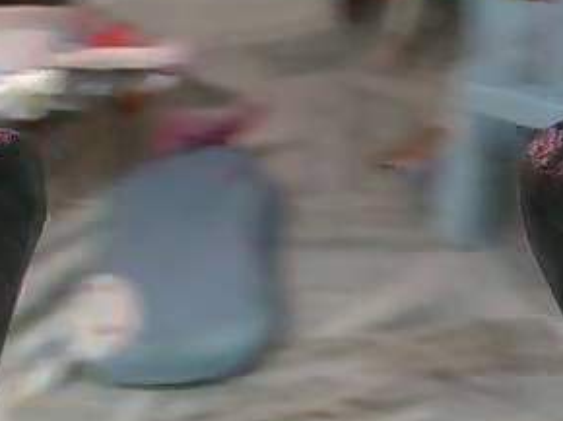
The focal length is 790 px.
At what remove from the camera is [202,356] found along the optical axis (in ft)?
3.326

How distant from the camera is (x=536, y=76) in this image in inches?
37.97

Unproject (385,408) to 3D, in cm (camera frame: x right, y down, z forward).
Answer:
(12.4, 23.7, 99.6)

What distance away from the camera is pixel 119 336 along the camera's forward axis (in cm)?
104.0

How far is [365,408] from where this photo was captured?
999 mm

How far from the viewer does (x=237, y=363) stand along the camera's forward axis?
102.5 centimetres

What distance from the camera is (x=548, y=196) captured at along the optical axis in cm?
9.8

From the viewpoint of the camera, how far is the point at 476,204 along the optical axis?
1131mm

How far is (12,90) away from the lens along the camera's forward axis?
3.675ft

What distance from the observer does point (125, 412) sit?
40.71 inches
